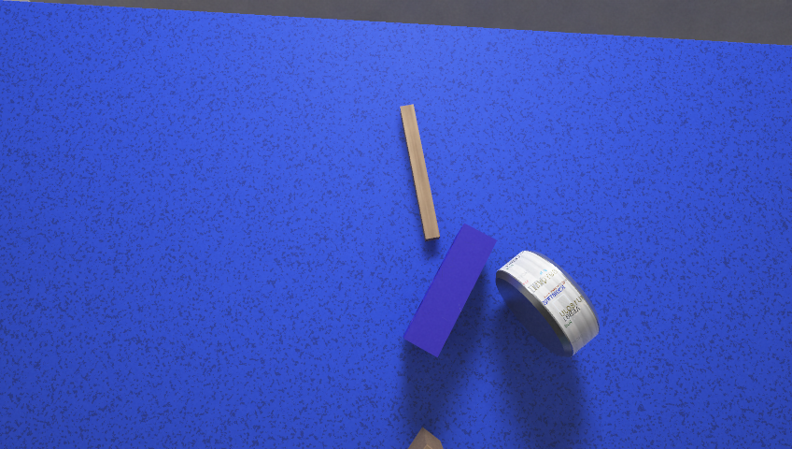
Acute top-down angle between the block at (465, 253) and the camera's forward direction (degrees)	29°
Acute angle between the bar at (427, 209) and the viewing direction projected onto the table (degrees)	9°
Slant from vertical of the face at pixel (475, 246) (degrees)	90°
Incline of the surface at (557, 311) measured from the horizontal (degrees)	5°
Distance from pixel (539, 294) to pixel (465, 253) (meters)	0.066 m
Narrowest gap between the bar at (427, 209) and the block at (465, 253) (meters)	0.012 m
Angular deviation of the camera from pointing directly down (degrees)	12°
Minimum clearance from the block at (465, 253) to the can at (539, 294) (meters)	0.012 m
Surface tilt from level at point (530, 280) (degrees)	35°
